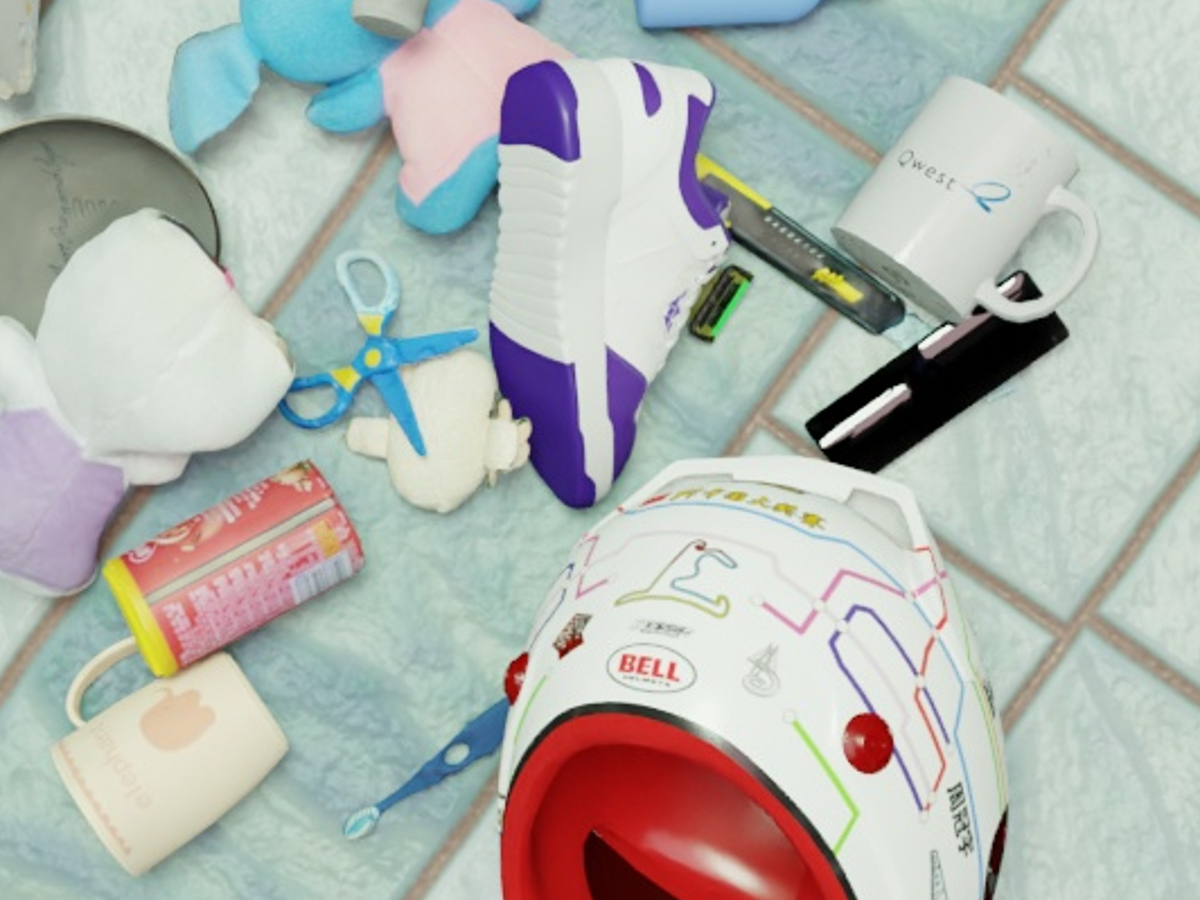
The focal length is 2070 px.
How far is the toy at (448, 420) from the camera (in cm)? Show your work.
Edge pixels: (350, 452), (492, 361)
True span across the line of sight ~ 8.8 cm
Apparent span = sqrt((492 - 350)**2 + (452 - 361)**2) = 169 px
Depth = focal length * true span / apparent span = 2070 * 8.8 / 169 = 107.8 cm
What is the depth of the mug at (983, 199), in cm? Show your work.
Edge pixels: (894, 146), (1077, 288)
True span across the line of sight ~ 11.8 cm
Apparent span = sqrt((1077 - 894)**2 + (288 - 146)**2) = 232 px
Depth = focal length * true span / apparent span = 2070 * 11.8 / 232 = 105.3 cm
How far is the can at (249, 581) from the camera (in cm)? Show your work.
Edge pixels: (127, 626), (343, 507)
True span across the line of sight ~ 12.7 cm
Apparent span = sqrt((343 - 127)**2 + (626 - 507)**2) = 247 px
Depth = focal length * true span / apparent span = 2070 * 12.7 / 247 = 106.4 cm
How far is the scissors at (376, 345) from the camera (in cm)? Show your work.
Edge pixels: (378, 255), (306, 430)
True span across the line of sight ~ 9.9 cm
Apparent span = sqrt((378 - 306)**2 + (430 - 255)**2) = 189 px
Depth = focal length * true span / apparent span = 2070 * 9.9 / 189 = 108.4 cm
